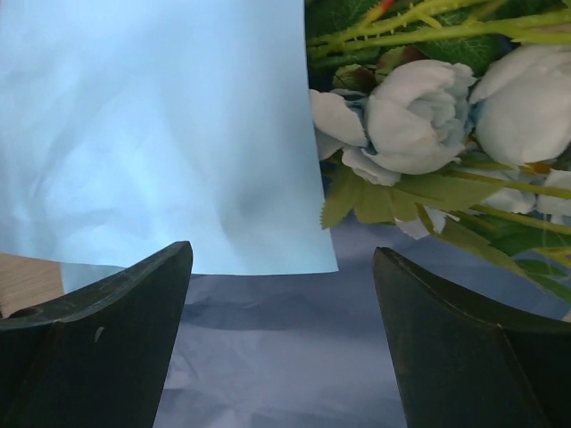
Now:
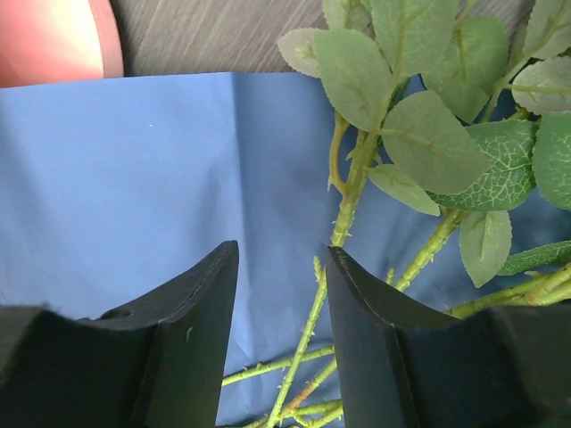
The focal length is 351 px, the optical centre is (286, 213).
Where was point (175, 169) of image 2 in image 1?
out of view
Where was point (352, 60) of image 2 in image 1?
out of view
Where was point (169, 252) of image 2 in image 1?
out of view
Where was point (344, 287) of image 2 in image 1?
on the gripper
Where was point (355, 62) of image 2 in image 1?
out of view
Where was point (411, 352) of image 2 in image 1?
on the gripper
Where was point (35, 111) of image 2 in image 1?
out of view
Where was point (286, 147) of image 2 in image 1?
out of view
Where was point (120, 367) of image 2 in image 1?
on the gripper
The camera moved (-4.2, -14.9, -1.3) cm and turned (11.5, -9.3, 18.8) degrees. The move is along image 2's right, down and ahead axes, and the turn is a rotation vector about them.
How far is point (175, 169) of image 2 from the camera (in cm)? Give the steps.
In image 1: out of view, so can't triangulate
Depth ≈ 23.0 cm
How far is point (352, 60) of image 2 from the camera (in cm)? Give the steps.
In image 1: out of view, so can't triangulate
Depth ≈ 12.0 cm
